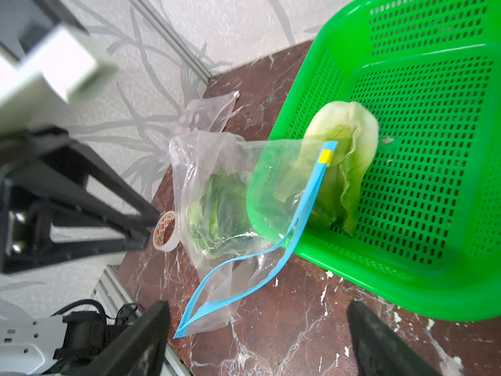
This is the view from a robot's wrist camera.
Seen from the wrist camera, should the robot steer its gripper right or left to retreat from the blue zip strip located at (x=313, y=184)?
left

After turning this image 90 degrees to the right, is the green basket located at (x=453, y=68) in the top or bottom half?
bottom

From the camera's view, which side of the gripper is the blue zip strip not on, left or right?
left

